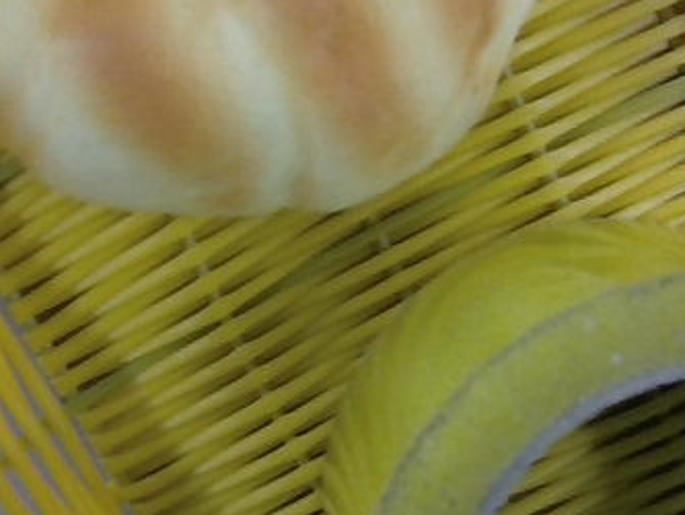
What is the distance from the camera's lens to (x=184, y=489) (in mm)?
192

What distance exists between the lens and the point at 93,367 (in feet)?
0.61

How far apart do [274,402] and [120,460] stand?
32 millimetres

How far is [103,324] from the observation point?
185mm

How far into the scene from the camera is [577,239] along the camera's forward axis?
0.17 meters

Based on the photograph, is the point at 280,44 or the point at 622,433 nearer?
the point at 280,44

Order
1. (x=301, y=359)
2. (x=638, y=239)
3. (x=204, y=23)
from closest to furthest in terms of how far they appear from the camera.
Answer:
(x=204, y=23), (x=638, y=239), (x=301, y=359)

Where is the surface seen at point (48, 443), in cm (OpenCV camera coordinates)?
(-5.5, 3.5, 18.1)

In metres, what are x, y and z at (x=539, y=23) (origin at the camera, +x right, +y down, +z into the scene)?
(0.037, -0.044, 0.179)

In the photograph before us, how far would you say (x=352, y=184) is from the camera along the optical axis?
14.9cm

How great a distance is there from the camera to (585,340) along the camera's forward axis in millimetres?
140

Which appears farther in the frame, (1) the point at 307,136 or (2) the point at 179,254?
(2) the point at 179,254

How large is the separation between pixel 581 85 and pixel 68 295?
10.6 cm

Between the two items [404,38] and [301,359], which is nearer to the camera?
[404,38]

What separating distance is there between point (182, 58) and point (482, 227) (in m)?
0.07

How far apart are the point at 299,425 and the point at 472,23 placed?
3.47 inches

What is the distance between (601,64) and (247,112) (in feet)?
0.26

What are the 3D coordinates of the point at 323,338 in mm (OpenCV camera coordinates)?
(-4, 16, 189)

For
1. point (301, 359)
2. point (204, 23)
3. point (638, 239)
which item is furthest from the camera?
point (301, 359)

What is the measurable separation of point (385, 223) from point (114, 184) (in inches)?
2.28

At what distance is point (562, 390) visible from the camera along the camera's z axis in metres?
0.14

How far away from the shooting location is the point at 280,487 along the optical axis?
0.633 ft

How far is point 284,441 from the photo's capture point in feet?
0.63
